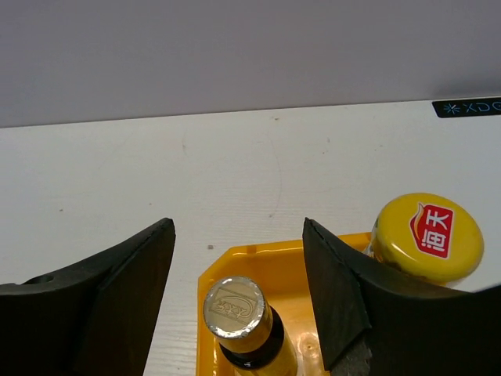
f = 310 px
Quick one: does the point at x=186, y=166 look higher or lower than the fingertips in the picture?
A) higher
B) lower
A) higher
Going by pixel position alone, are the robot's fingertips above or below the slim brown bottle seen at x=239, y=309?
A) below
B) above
B) above
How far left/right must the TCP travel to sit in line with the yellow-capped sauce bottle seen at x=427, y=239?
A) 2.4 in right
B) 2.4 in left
A) 2.4 in right
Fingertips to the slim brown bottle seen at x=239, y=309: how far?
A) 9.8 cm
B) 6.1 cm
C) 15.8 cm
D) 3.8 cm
D) 3.8 cm
